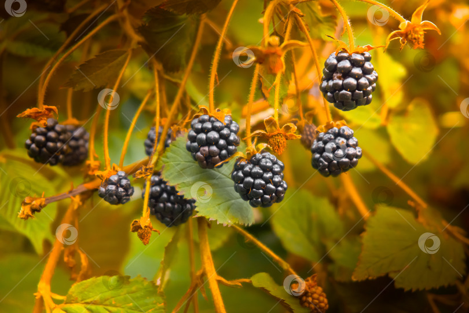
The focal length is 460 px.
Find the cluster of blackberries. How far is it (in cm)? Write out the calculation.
Position in the image: (58, 144)
Opposite edges: (25, 142), (87, 145)
Apparent span = sqrt((87 - 25)**2 + (145 - 142)**2) = 62 px
True span ~ 2.6 cm
Depth = focal length * true span / apparent span = 460 * 2.6 / 62 = 19.3 cm
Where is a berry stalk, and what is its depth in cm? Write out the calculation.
Position in the image: (108, 111)
Opposite edges: (106, 168), (132, 43)
Apparent span = sqrt((132 - 106)**2 + (168 - 43)**2) = 128 px
True span ~ 4.6 cm
Depth = focal length * true span / apparent span = 460 * 4.6 / 128 = 16.5 cm
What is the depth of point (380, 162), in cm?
28.2
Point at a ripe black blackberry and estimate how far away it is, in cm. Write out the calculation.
Position in the image: (348, 80)
Opposite edges: (339, 109), (357, 53)
Apparent span = sqrt((357 - 339)**2 + (109 - 53)**2) = 59 px
True span ~ 1.9 cm
Depth = focal length * true span / apparent span = 460 * 1.9 / 59 = 14.8 cm
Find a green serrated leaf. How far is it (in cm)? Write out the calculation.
Position in the image: (408, 252)
Opposite edges: (363, 238), (464, 269)
Apparent span = sqrt((464 - 363)**2 + (269 - 238)**2) = 106 px
True span ~ 4.7 cm
Depth = focal length * true span / apparent span = 460 * 4.7 / 106 = 20.4 cm
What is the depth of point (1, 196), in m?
0.194
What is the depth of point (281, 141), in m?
0.153
